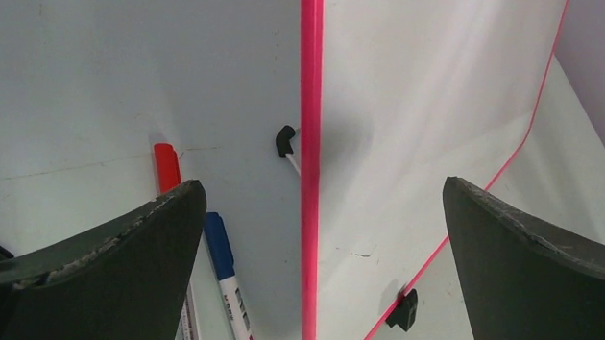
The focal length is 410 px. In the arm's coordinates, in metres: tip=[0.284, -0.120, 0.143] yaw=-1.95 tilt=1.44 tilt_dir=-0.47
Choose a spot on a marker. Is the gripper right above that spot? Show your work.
Marker: pixel (227, 287)
Where the gripper would land: (308, 199)
Error right in the picture ≈ 0.017 m (as if seen from straight overhead; perspective puts the point's pixel left of the landing spot)
Error up in the picture ≈ -0.010 m
Picture right, in the arm's axes = (cos(yaw), sin(yaw)) = (cos(-1.95), sin(-1.95)) = (-0.370, -0.929)
Picture up, in the arm's axes = (-sin(yaw), cos(yaw)) = (0.929, -0.370)
Move = error right · picture right + error up · picture up = 0.017 · (-0.370, -0.929) + (-0.010) · (0.929, -0.370) = (-0.016, -0.012) m
Goal = tip + move = (0.284, -0.120) + (-0.016, -0.012) = (0.268, -0.132) m
Distance to move = √((-0.016)² + (-0.012)²) = 0.02000 m
Lined up (within 0.02 m)? 0.02000 ≥ 0.02, so no
